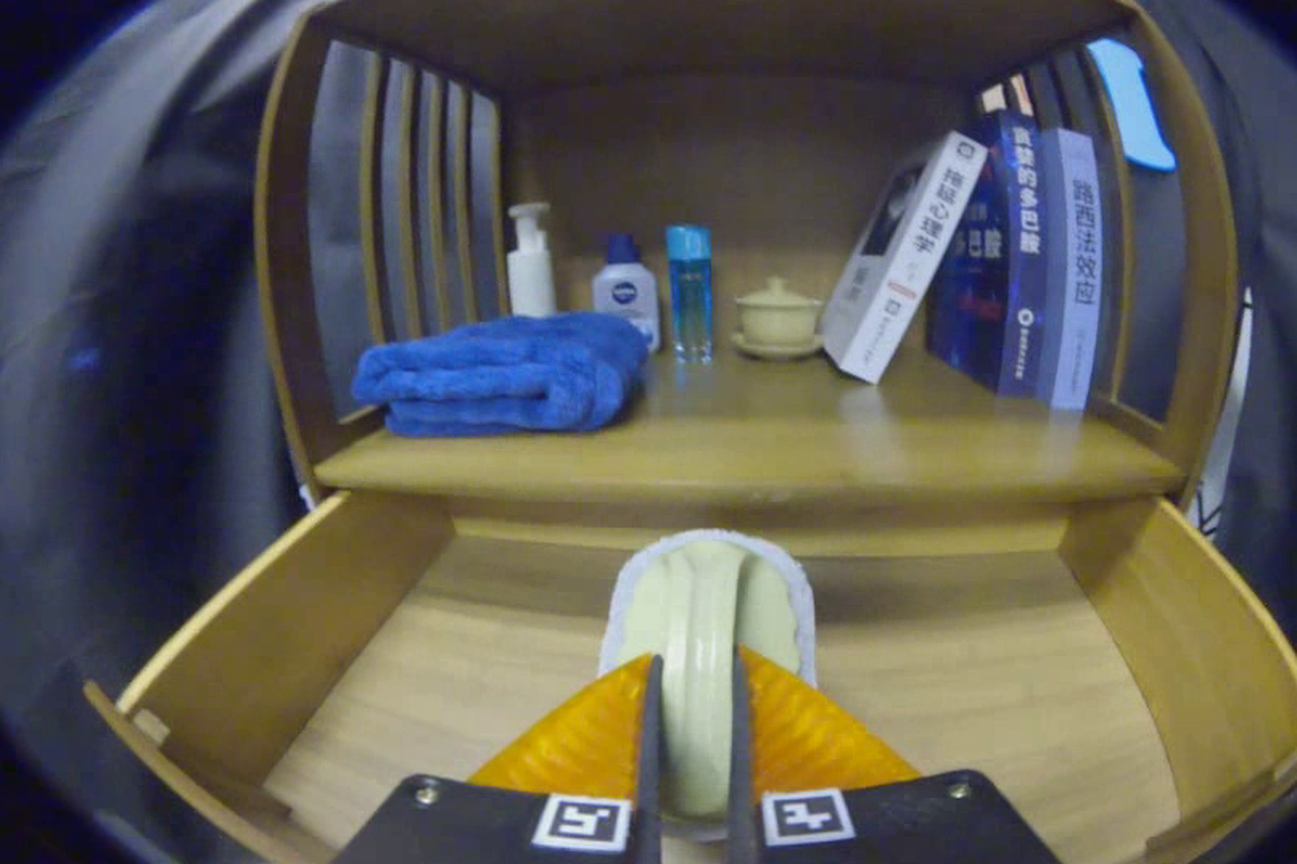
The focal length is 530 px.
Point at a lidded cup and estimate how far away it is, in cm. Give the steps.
Location: (779, 319)
Edge pixels: (737, 314), (818, 325)
Size in pixels = √((818 - 737)² + (325 - 314)²) = 82 px
Actual size ≈ 7.2 cm
Depth = focal length · actual size / size in pixels = 530 · 7.2 / 82 = 46.5 cm
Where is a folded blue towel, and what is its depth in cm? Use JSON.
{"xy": [501, 375], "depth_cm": 27.8}
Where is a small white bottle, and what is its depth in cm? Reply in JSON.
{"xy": [628, 290], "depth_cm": 46.5}
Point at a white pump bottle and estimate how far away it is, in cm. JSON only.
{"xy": [530, 261], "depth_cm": 45.6}
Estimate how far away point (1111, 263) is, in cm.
26.7
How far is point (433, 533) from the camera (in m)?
0.37
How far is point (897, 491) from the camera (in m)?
0.23
